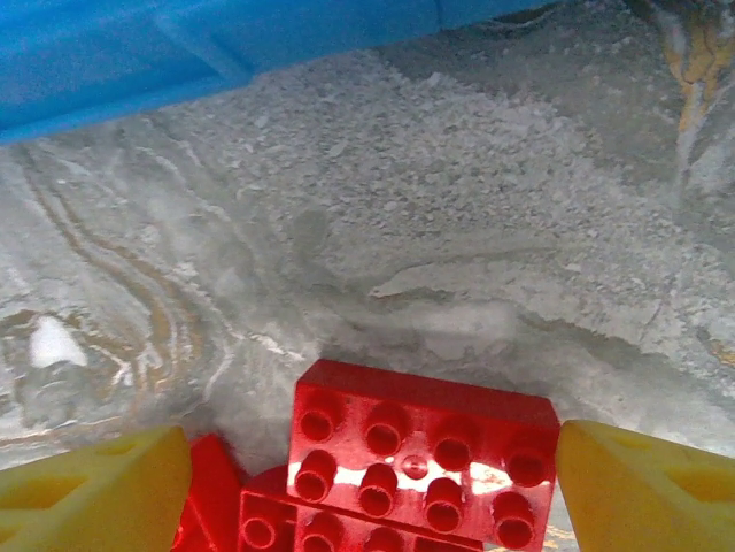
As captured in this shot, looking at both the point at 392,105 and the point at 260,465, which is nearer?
the point at 392,105

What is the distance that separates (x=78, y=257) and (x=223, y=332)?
0.054 m

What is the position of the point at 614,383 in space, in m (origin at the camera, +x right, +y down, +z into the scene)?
(0.062, 0.027, 0.113)

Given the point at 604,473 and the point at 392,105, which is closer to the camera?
the point at 604,473

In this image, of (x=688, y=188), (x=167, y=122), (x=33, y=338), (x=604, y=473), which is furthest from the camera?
(x=33, y=338)

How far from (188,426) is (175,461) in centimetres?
5.7

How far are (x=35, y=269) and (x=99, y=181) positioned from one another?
3.9 centimetres

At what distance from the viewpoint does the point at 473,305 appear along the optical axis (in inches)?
4.62

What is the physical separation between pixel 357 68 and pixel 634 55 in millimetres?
65

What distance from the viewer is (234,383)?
135mm

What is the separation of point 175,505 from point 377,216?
8.0 centimetres

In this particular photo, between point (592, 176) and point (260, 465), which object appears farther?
point (260, 465)

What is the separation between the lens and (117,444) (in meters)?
0.082

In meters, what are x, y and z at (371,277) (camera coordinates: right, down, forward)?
(0.001, 0.000, 0.122)

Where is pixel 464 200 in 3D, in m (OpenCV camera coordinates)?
(0.024, -0.019, 0.114)

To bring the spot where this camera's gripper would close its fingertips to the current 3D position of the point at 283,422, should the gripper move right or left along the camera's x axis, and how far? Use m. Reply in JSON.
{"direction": "left", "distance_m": 0.027}

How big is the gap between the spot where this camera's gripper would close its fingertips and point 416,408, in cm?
1.5

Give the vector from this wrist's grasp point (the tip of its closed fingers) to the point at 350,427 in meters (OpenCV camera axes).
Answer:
(-0.005, 0.000, 0.013)

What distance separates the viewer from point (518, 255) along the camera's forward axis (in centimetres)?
11.3

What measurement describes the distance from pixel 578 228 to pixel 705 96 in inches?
1.53

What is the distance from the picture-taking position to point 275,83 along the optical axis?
119 millimetres

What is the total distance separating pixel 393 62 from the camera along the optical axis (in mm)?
112

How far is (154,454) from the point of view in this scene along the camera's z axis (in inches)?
3.17

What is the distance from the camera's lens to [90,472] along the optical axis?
71mm

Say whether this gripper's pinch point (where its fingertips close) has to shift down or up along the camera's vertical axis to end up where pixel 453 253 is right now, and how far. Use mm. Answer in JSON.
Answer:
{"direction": "up", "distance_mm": 41}

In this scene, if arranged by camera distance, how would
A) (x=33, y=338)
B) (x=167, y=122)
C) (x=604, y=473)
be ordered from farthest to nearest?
(x=33, y=338)
(x=167, y=122)
(x=604, y=473)

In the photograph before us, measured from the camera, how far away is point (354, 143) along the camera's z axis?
0.386 feet
